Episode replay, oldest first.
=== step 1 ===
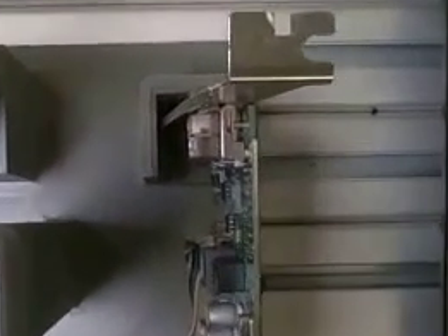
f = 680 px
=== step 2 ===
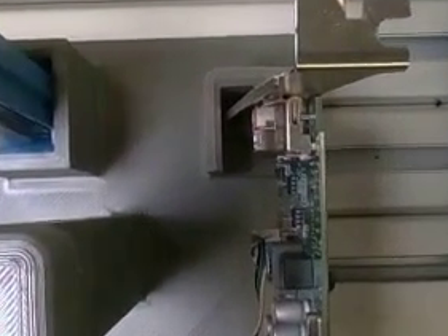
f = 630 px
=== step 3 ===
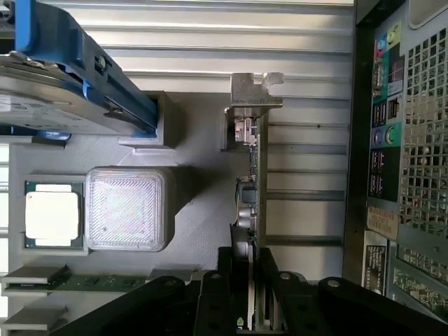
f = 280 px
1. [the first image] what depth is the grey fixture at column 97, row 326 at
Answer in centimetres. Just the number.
23.0
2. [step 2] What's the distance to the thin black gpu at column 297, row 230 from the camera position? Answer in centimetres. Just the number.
15.9
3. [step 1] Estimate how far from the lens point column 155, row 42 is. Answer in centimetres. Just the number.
24.5
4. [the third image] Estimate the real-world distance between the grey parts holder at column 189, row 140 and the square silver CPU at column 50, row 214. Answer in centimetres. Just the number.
12.4
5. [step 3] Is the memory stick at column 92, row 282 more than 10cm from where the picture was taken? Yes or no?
Yes.
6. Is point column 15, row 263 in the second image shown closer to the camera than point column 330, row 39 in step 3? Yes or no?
Yes.
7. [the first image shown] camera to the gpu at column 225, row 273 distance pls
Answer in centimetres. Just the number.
16.6
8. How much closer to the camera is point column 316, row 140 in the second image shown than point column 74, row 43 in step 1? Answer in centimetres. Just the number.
10.1
